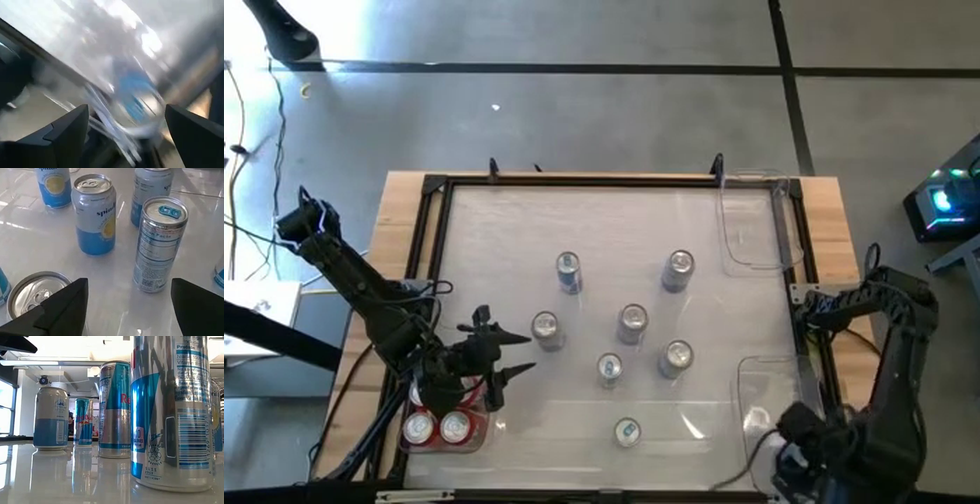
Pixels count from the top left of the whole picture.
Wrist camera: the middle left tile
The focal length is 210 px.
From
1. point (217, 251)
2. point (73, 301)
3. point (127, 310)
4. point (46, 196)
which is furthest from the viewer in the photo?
point (46, 196)

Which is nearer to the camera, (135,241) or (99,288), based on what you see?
(99,288)

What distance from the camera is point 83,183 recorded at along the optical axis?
302mm

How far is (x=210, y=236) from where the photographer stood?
1.341 feet

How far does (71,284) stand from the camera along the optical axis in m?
0.096

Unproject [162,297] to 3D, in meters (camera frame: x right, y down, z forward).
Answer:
(0.077, 0.069, 0.317)

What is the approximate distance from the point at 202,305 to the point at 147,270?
0.209 metres

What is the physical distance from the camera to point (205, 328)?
0.075 meters

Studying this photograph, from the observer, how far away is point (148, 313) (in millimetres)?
300

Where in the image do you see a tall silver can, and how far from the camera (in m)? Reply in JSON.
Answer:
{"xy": [161, 244], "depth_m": 0.245}

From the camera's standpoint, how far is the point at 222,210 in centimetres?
46.6

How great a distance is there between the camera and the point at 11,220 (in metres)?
0.435

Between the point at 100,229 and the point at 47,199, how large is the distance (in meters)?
0.187

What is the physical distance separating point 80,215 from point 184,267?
0.634 ft

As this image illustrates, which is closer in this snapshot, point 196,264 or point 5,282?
point 5,282

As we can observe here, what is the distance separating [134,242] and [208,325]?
32.6 cm

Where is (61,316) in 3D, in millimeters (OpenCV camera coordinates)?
(-16, 20, 67)

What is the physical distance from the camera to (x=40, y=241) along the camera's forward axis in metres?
0.396
